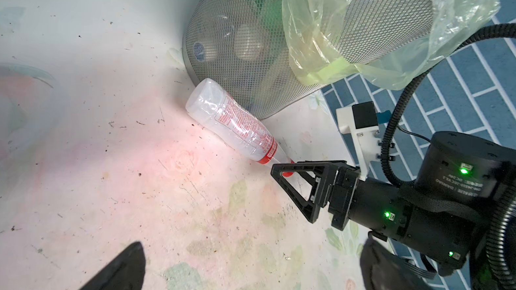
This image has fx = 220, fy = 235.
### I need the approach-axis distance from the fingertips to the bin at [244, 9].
Approximately 21.8 centimeters.

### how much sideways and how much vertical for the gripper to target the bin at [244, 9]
Approximately 0.5 centimeters to the left and 8.2 centimeters up.

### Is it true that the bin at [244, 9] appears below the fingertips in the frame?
No.

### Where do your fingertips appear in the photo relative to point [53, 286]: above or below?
The fingertips appear above point [53, 286] in the photo.

